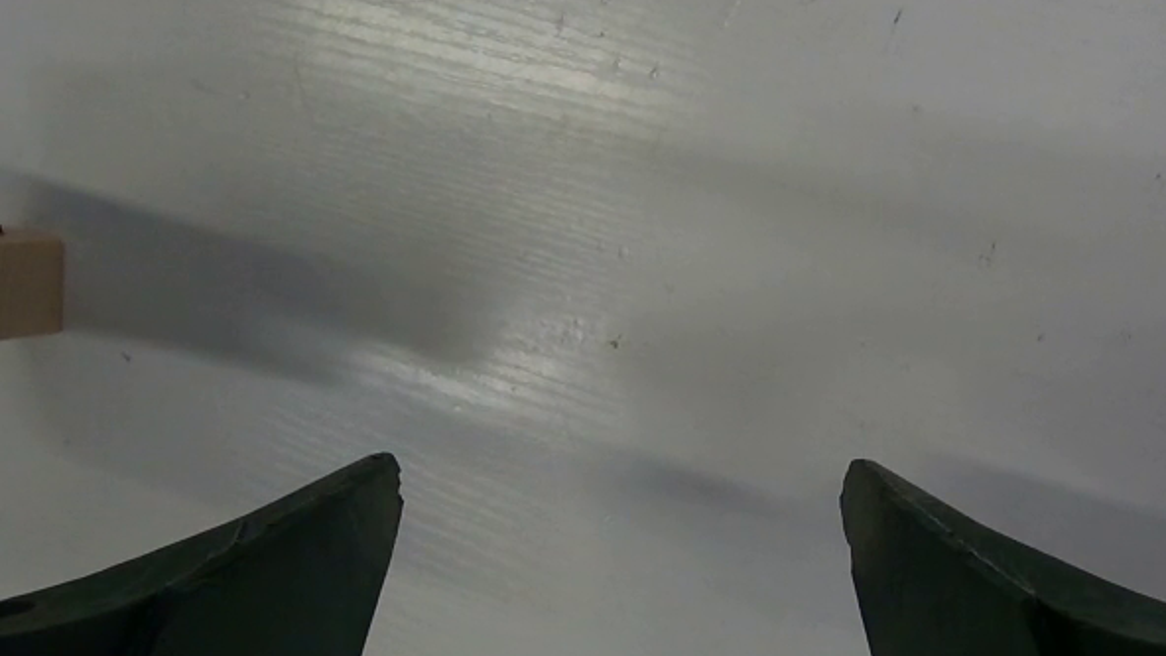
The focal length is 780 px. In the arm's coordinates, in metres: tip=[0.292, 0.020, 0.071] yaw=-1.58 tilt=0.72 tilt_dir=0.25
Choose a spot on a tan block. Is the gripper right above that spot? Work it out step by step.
Tan block: pixel (32, 259)
Going straight down, the gripper lands at: (680, 407)
Gap right in the picture: about -0.201 m
Gap up in the picture: about 0.040 m
Picture right, in the arm's axes = (cos(yaw), sin(yaw)) = (cos(-1.58), sin(-1.58)) = (-0.009, -1.000)
Picture up, in the arm's axes = (-sin(yaw), cos(yaw)) = (1.000, -0.009)
Move = gap right * picture right + gap up * picture up = -0.201 * (-0.009, -1.000) + 0.040 * (1.000, -0.009) = (0.042, 0.201) m
Goal = tip + move = (0.292, 0.020) + (0.042, 0.201) = (0.334, 0.221) m
Length of the move = sqrt(0.042^2 + 0.201^2) = 0.205 m
Lined up (within 0.02 m)? 0.205 >= 0.02, so no
